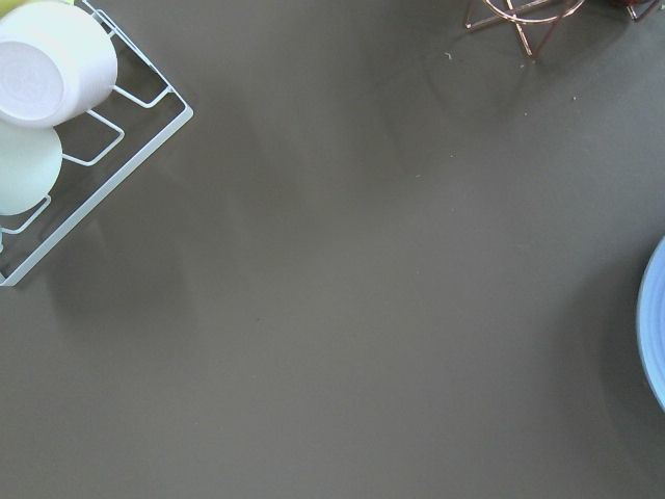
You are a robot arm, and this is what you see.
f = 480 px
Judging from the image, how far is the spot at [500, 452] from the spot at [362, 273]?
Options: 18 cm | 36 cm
18 cm
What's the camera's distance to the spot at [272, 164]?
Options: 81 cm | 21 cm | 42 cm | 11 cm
42 cm
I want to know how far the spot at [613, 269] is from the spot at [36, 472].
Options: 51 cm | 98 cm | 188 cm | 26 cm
51 cm
